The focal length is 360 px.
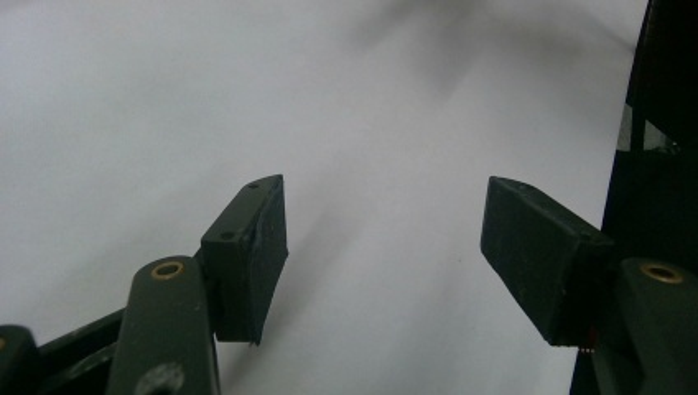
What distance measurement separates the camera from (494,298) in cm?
16.4

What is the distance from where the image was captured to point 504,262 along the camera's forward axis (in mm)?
95

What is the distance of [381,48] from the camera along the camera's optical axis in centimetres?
21.2

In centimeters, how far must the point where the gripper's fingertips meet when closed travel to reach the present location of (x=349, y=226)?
4.8

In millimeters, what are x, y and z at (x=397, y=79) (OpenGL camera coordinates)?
(28, 68, -205)

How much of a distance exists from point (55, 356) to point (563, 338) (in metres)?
0.094

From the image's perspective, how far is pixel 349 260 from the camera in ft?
0.495

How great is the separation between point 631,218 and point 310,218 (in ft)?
0.670

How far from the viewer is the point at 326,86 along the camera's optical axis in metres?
0.188

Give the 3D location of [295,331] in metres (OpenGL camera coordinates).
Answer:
(-0.020, -0.050, -0.133)

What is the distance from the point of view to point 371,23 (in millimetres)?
219

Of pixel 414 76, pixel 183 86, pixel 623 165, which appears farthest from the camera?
pixel 623 165

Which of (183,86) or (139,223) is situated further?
(183,86)

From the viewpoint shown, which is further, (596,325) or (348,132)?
(348,132)

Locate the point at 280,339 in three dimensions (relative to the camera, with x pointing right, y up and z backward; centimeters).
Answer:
(-2.5, -5.2, -13.0)

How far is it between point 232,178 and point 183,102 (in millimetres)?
43

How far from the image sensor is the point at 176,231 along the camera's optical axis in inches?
5.31

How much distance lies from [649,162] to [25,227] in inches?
13.55

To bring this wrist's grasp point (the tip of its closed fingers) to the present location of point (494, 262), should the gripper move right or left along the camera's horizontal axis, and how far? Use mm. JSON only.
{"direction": "right", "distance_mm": 31}

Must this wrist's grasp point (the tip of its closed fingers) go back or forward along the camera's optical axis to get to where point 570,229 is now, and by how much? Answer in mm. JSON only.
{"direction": "back", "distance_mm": 40}

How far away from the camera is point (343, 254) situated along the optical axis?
0.151 meters

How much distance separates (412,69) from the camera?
21.3 cm

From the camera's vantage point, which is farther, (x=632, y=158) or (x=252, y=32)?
(x=632, y=158)

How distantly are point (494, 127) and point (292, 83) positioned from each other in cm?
12.1

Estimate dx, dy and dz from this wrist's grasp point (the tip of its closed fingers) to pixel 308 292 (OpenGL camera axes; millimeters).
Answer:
(-26, -35, -29)

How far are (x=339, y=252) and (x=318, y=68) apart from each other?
0.101 metres

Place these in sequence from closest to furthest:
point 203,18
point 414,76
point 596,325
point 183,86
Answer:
1. point 596,325
2. point 183,86
3. point 203,18
4. point 414,76
